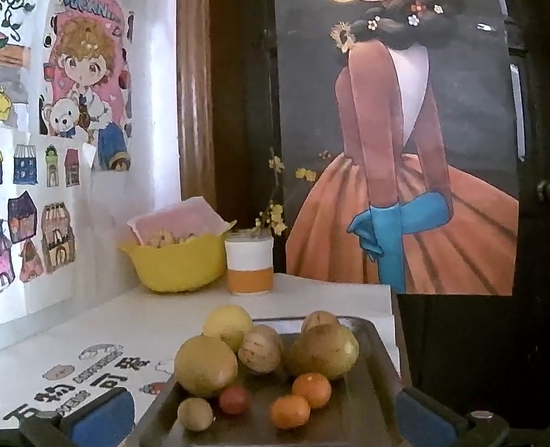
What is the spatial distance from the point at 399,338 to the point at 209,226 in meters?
0.41

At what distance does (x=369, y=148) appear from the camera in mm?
950

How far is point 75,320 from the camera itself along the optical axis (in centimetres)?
55.5

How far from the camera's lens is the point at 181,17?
80.2 cm

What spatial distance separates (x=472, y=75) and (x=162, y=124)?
743 millimetres

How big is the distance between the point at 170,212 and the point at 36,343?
34.4cm

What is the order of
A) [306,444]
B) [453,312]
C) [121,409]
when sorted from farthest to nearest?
[453,312] → [306,444] → [121,409]

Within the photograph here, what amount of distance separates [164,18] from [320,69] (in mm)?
396

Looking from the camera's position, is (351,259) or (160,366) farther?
(351,259)

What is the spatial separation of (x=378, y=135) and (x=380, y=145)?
0.03 m

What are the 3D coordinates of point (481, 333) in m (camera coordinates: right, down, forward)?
(0.536, 0.263, 0.917)

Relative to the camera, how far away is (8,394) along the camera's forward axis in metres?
0.31

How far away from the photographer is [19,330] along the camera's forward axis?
1.514 feet

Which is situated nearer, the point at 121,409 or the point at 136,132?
the point at 121,409

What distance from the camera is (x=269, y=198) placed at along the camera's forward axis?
40.18 inches

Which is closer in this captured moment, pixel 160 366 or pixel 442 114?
pixel 160 366

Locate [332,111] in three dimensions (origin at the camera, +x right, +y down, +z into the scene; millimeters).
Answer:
(141, -279, 963)

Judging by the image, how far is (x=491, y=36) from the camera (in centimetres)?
84.7

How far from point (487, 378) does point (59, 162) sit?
1.10 metres

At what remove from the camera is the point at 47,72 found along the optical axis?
52.8cm

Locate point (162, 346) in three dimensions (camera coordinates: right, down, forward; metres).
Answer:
(-0.135, 0.145, 0.453)

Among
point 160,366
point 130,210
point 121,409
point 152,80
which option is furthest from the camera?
point 152,80

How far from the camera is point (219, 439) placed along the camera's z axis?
26.2 centimetres
